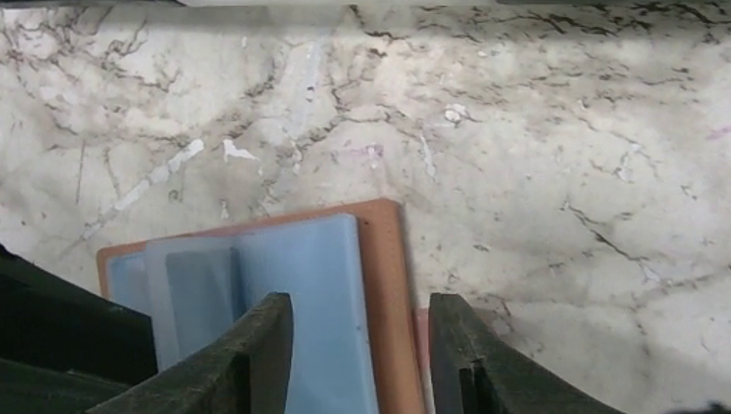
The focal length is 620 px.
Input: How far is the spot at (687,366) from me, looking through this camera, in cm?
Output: 17.5 cm
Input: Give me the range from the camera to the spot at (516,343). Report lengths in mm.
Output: 201 mm
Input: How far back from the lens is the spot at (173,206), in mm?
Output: 278 mm
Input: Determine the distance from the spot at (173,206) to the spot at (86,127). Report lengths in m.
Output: 0.070 m
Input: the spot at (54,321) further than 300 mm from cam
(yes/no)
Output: No
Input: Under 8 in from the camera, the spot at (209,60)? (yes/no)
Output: No
